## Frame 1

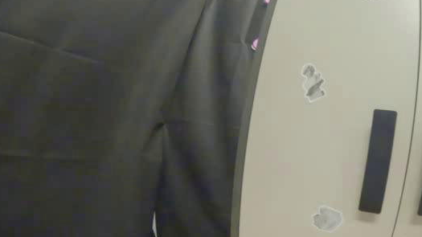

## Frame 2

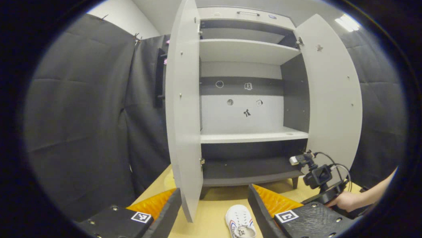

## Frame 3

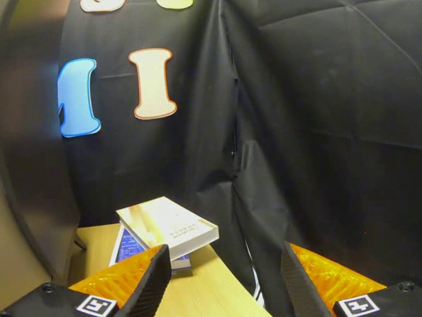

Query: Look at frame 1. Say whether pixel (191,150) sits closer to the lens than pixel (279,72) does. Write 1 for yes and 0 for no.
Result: 0
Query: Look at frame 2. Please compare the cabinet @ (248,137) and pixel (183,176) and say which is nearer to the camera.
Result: Pixel (183,176).
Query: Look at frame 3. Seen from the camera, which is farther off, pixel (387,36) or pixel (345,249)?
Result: The more distant is pixel (345,249).
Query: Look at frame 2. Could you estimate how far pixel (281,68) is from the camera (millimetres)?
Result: Somewhere near 617 mm.
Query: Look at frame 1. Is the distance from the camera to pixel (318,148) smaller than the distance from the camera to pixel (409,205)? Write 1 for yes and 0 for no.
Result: 0
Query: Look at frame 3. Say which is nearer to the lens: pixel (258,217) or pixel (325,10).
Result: pixel (325,10)
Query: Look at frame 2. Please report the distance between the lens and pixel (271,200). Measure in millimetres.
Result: It's about 97 mm away.
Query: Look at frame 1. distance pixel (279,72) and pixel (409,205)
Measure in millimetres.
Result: approx 305 mm
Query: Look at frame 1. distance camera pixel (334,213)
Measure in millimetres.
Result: Around 314 mm.
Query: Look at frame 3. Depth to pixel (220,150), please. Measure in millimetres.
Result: I'd estimate 920 mm.
